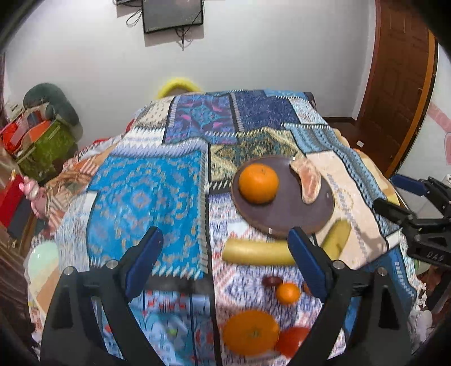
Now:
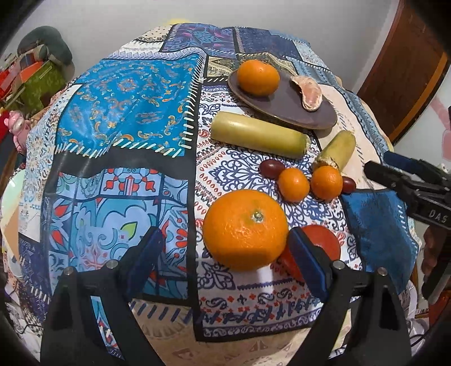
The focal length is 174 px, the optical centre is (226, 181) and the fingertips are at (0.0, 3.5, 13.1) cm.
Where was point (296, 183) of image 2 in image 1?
[290, 295]
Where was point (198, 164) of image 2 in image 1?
[215, 285]
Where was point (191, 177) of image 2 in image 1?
[211, 296]
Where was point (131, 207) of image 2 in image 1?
[171, 319]
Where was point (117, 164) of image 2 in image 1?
[154, 287]
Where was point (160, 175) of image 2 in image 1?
[189, 298]
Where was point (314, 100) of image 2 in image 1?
[312, 190]
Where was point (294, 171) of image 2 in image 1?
[289, 285]
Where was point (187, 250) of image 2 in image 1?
[214, 344]
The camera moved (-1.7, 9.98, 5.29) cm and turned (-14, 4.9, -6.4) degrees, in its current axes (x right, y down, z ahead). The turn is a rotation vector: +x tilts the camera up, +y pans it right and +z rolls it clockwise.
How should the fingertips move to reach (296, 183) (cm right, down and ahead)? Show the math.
In image 1: (290, 295)
Lens distortion: too large to triangulate
Depth by eye ≈ 14.9 cm
Right of the camera ≈ 6.4 cm
Down from the camera ≈ 0.2 cm
From the fingertips = (right, down, depth) - fingertips = (6.4, 0.2, 14.9) - (0.0, 3.5, 13.1) = (6.4, -3.3, 1.8) cm
Would closing now pinch that exact spot? no
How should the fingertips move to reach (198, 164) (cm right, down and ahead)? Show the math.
In image 1: (215, 285)
Lens distortion: too large to triangulate
Depth by eye ≈ 17.5 cm
Right of the camera = (x - centre x) × depth / focal length = (198 - 226) × 17.5 / 174 = -2.8 cm
Down from the camera = (y - centre y) × depth / focal length = (164 - 181) × 17.5 / 174 = -1.7 cm
From the fingertips = (right, down, depth) - fingertips = (-2.8, -1.7, 17.5) - (0.0, 3.5, 13.1) = (-2.8, -5.2, 4.4) cm
Would closing now pinch that exact spot? no
